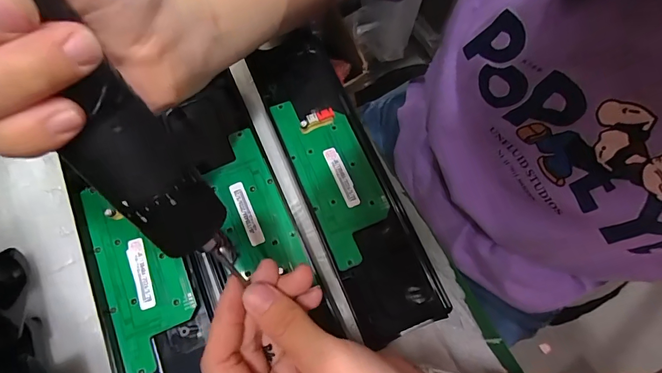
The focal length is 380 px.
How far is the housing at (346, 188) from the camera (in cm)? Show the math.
Endpoints: (259, 51), (399, 337)
Real span ~ 24.4 cm
Span in pixels = sqrt((399 - 259)**2 + (337 - 51)**2) = 318 px
Depth = focal length * real span / span in pixels = 380 * 24.4 / 318 = 29.2 cm
